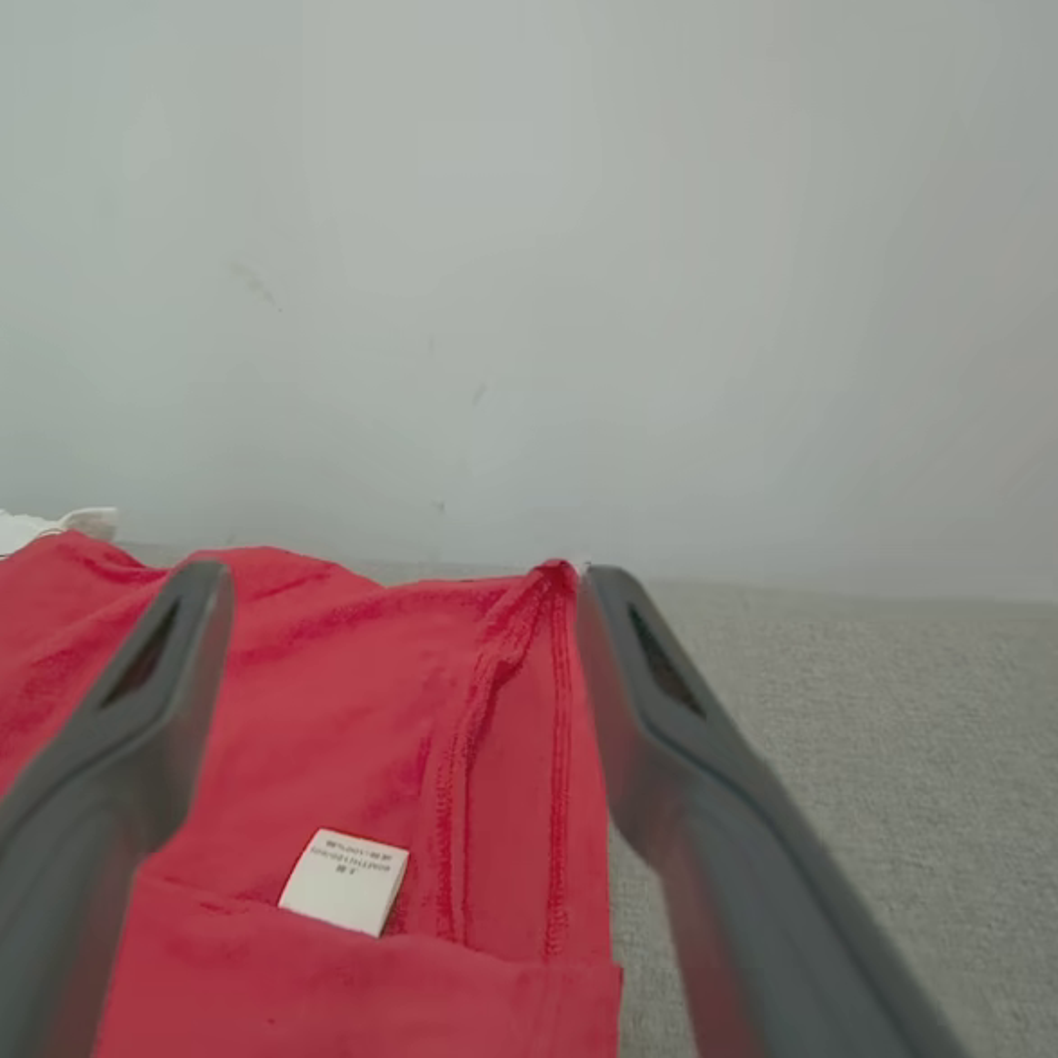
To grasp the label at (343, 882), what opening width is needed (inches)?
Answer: Around 1.1 inches.
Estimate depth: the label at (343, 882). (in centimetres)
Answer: Around 22.7 centimetres.
